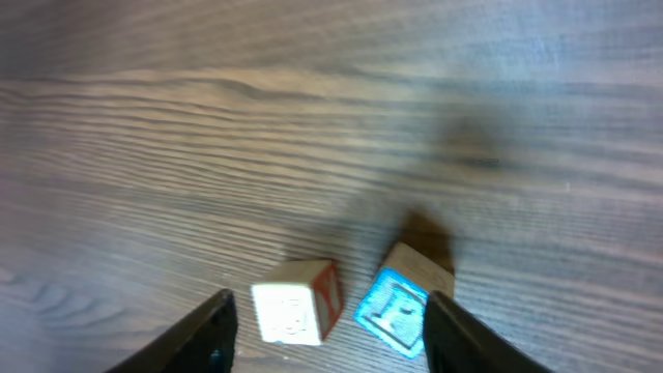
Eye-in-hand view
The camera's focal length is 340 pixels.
**would 6 cm of forward travel leave the gripper short of the blue-edged block located at 392,306
Return a boolean.**
False

